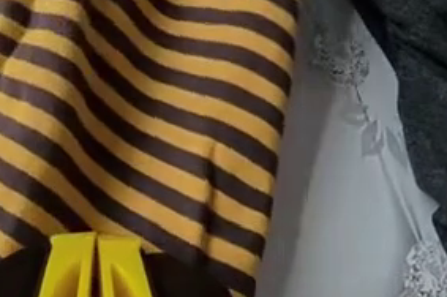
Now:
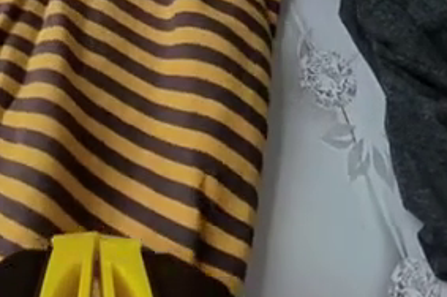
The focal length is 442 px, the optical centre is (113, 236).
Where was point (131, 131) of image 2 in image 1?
[140, 97]
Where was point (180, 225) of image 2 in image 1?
[189, 197]
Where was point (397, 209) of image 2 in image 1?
[411, 190]
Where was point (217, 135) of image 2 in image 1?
[232, 99]
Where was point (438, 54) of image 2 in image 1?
out of view
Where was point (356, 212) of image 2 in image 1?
[370, 192]
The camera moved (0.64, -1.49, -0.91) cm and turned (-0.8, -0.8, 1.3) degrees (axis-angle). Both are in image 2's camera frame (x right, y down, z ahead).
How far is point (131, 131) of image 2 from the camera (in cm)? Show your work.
In image 1: (140, 97)
Lens distortion: small
Corrected for the turn = (140, 97) rotated by (0.8, 0.8, -1.3) degrees = (143, 89)
Shift in y = 89 - 131 = -42 px
Pixels from centre = 89 - 236 = -147 px
Depth = (focal length * move down - pixels from centre * move ahead) / shift = (442 * (-1.49) - (-147) * (-0.91)) / (-42) = (-658.58 - 133.77) / (-42) = -792.35 / (-42) = 18.9 cm
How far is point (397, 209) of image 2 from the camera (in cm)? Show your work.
In image 1: (411, 190)
Lens distortion: too large to triangulate
Depth: about 19.7 cm
